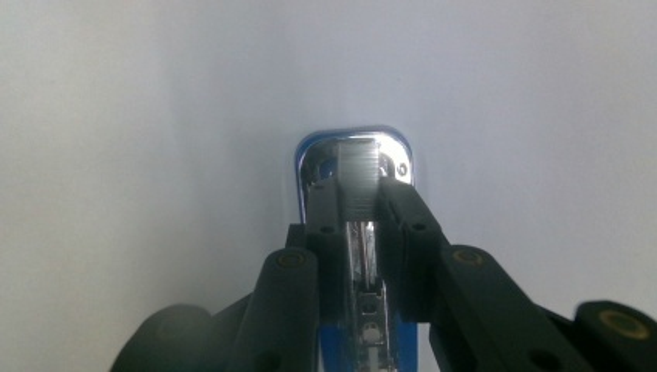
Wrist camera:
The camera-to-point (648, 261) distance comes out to 17.7 centimetres.
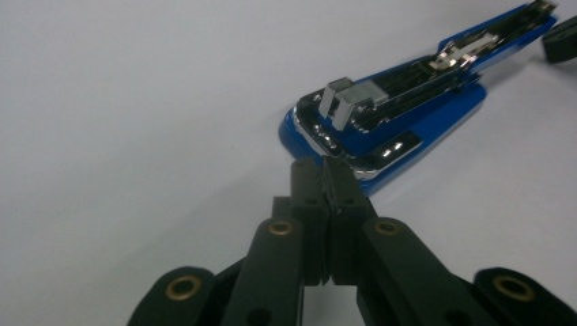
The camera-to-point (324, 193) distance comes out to 8.3 centimetres.
